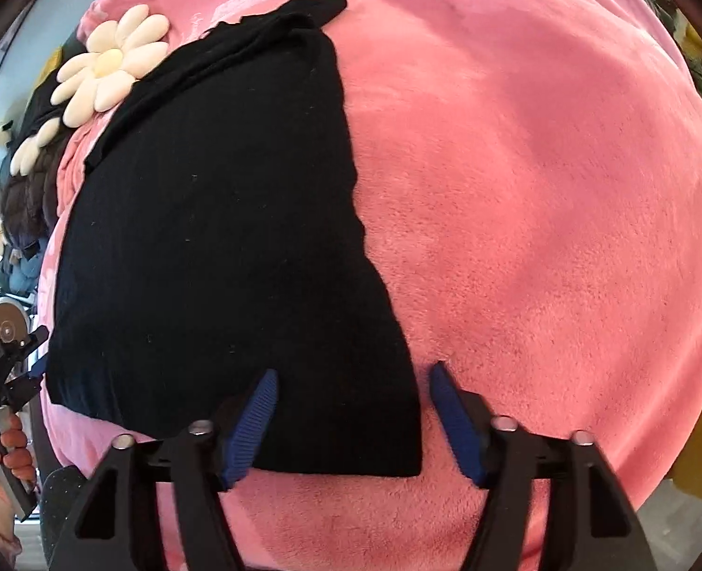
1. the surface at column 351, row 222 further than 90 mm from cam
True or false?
true
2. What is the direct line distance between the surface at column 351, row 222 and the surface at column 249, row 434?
Estimated: 10.5 cm.
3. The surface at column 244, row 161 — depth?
Around 16.0 cm.
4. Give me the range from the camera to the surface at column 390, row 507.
Estimated at 9.8 cm.
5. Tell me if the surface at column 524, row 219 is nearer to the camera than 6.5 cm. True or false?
false
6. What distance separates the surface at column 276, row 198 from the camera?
Depth: 14.9 cm.
